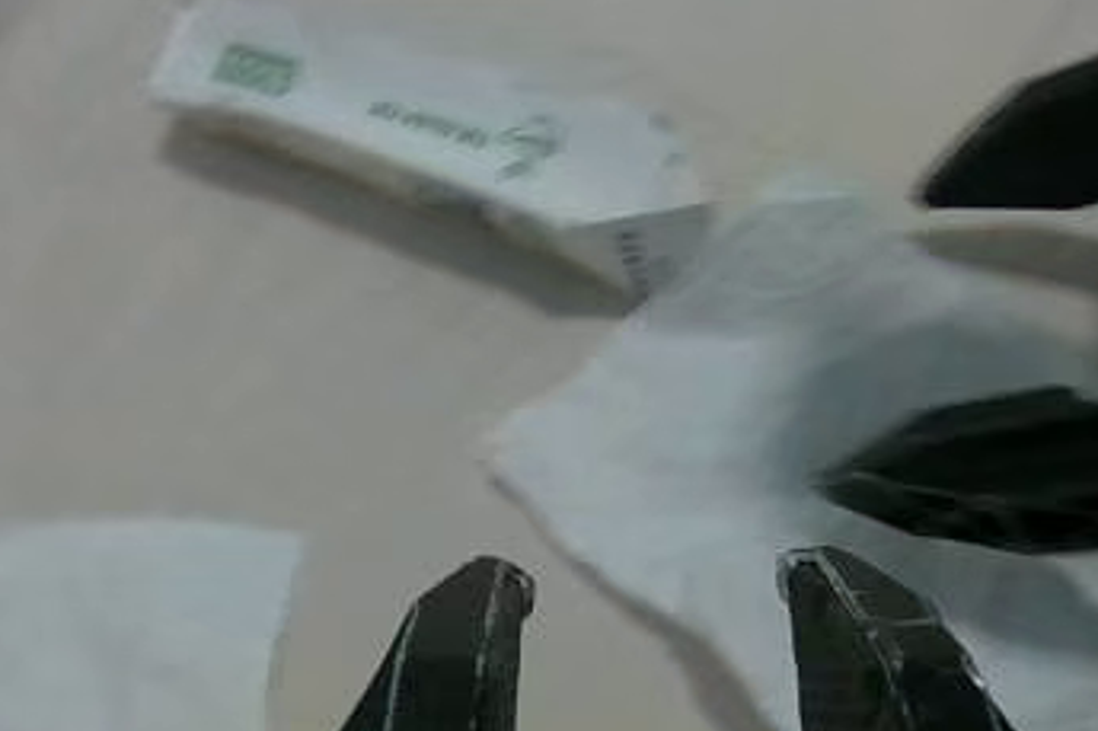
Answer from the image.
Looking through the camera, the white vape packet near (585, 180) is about 279 millimetres away.
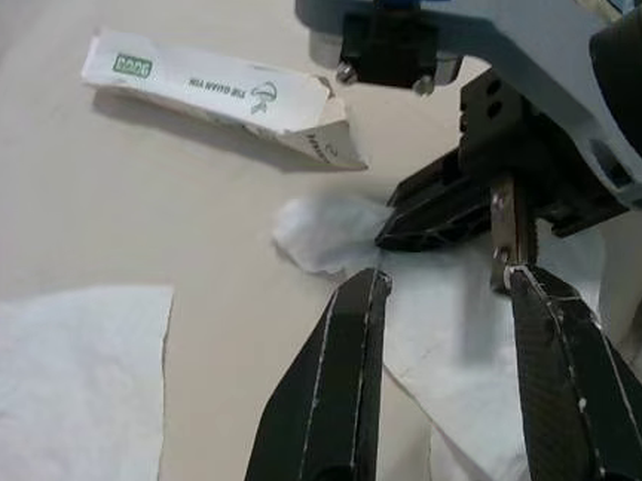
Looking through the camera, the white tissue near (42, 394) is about 248 millimetres away.
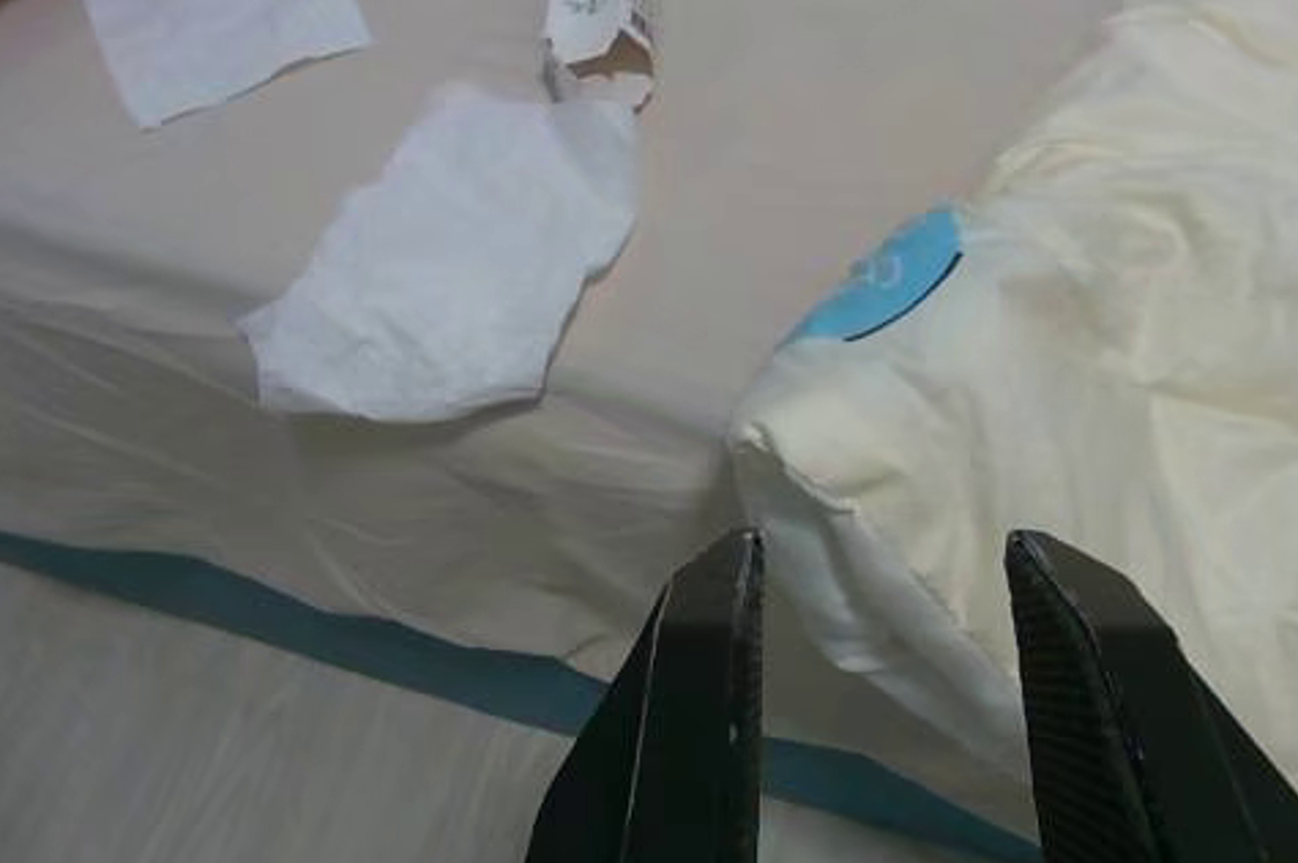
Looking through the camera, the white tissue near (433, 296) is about 406 millimetres away.
